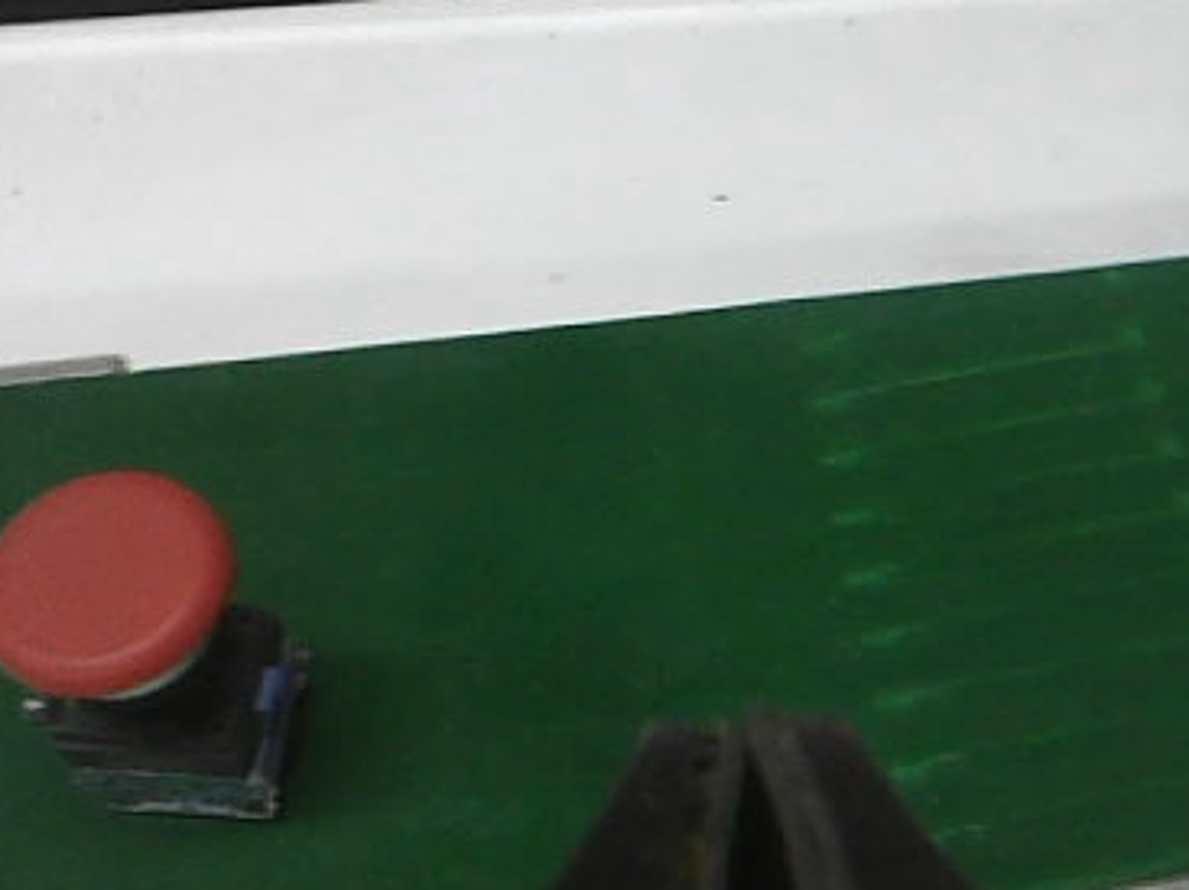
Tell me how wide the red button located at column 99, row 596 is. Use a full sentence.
The true width of the red button located at column 99, row 596 is 38 millimeters.
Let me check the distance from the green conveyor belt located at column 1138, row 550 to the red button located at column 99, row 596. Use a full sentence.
A straight line from the green conveyor belt located at column 1138, row 550 to the red button located at column 99, row 596 would be 208 millimeters long.
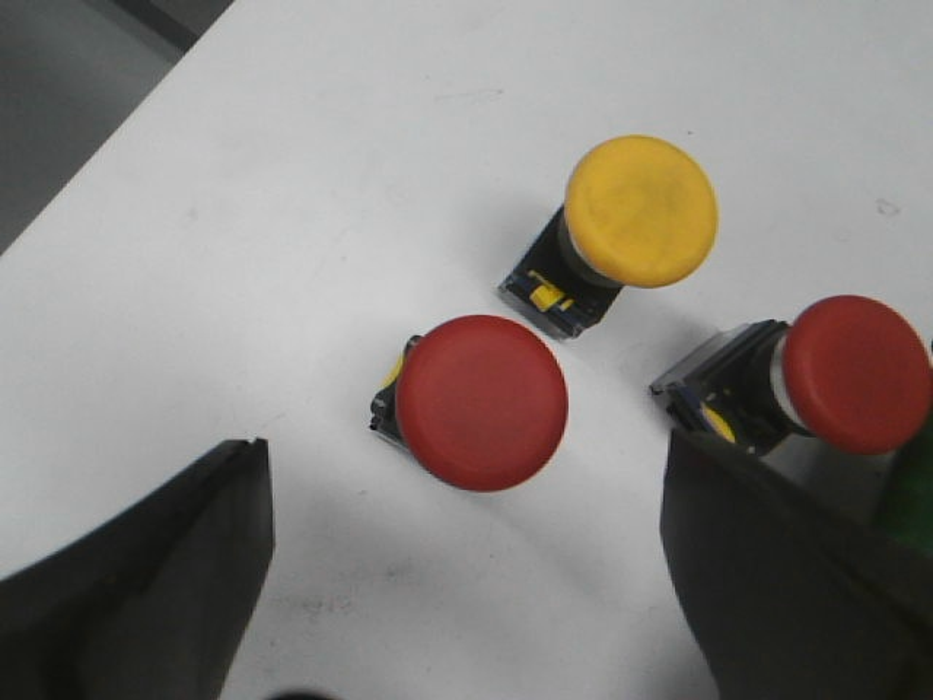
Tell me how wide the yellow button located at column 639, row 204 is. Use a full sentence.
The true width of the yellow button located at column 639, row 204 is 38 millimeters.
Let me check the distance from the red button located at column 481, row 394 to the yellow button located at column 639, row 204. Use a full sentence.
A straight line from the red button located at column 481, row 394 to the yellow button located at column 639, row 204 would be 61 millimeters long.
